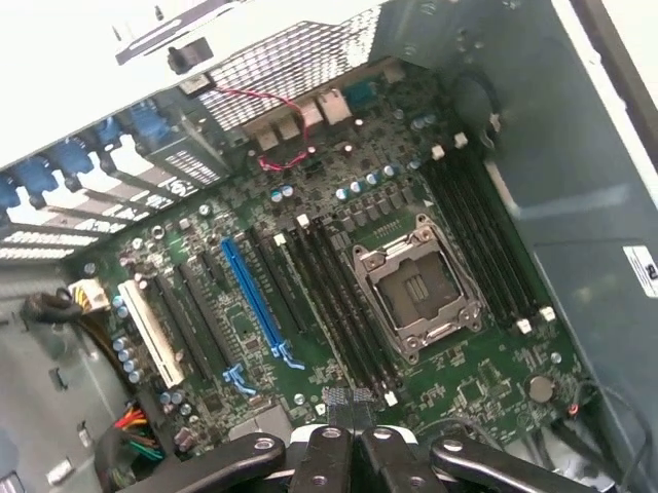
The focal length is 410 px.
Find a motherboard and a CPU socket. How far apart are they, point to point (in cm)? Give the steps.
Motherboard: at (366, 266), depth: about 31.4 cm
CPU socket: at (424, 297), depth: about 31.8 cm
Offset in the image plane: about 5.2 cm
Depth offset = 31.8 - 31.4 = 0.4 cm
Total distance = sqrt(offset in the image plane^2 + depth offset^2) = sqrt(5.2^2 + 0.4^2) = 5.2 cm
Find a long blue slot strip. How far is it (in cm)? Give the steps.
Location: (250, 290)
Opposite edges: (222, 241), (292, 367)
Apparent size = sqrt((292 - 222)^2 + (367 - 241)^2) = 144 px
Real size: about 10.9 cm
Depth = focal length * real size / apparent size = 410 * 10.9 / 144 = 31.0 cm
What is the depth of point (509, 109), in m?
0.26
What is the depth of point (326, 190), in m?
0.32
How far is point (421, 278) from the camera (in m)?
0.32
